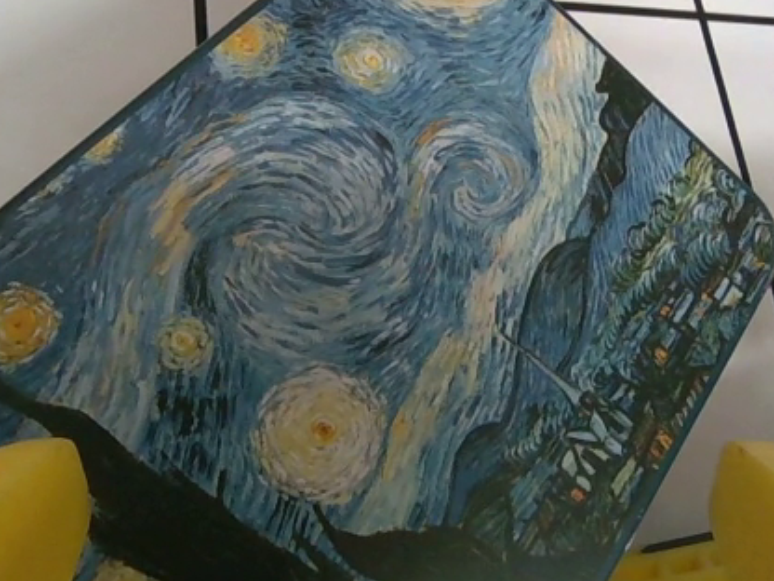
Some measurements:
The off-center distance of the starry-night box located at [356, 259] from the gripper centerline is 0.8 centimeters left.
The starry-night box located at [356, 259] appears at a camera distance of 14.3 centimeters.
